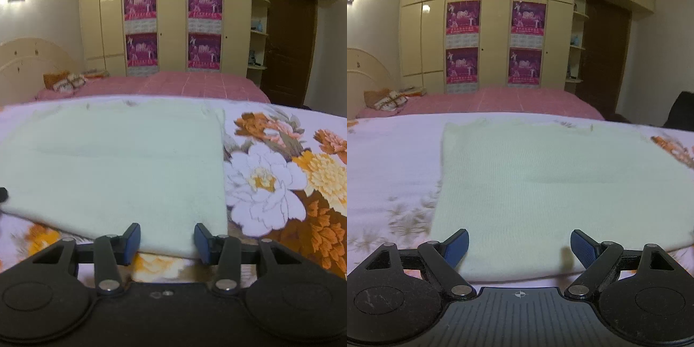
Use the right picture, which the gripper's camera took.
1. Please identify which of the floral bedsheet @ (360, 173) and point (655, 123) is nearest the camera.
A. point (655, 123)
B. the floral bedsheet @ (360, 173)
B
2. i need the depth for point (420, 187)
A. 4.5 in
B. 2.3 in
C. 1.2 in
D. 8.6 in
D
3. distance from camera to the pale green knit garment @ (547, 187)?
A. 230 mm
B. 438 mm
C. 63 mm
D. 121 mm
A
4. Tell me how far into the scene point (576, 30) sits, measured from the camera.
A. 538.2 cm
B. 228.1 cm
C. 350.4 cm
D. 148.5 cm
B
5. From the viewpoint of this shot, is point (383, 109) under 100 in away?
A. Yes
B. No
A
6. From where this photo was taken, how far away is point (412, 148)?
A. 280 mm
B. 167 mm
A
